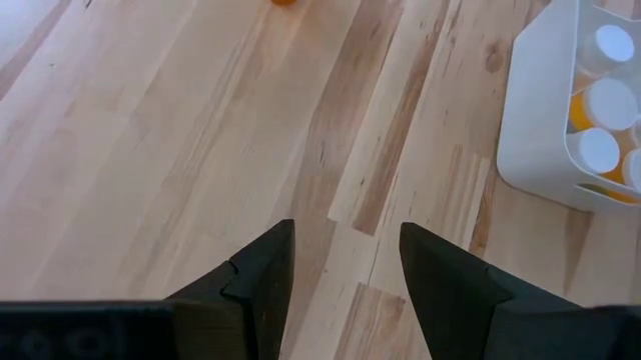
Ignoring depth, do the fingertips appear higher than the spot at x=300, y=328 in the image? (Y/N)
Y.

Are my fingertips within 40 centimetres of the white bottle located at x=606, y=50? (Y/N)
Y.

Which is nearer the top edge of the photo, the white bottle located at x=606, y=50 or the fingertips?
The white bottle located at x=606, y=50.

